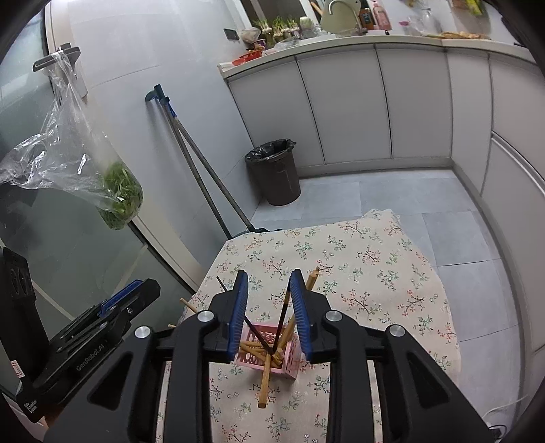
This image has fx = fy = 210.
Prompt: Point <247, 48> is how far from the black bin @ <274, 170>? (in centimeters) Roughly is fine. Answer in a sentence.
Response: My estimate is 110cm.

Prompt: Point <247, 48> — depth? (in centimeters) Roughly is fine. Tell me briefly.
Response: 118cm or so.

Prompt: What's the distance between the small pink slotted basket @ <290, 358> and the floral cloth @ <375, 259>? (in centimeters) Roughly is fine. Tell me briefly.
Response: Around 28cm, point to point.

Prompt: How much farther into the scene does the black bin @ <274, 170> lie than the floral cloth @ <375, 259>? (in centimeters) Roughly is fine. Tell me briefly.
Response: 60cm behind.

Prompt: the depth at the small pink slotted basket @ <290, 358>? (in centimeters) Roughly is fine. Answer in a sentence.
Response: I'd estimate 28cm.

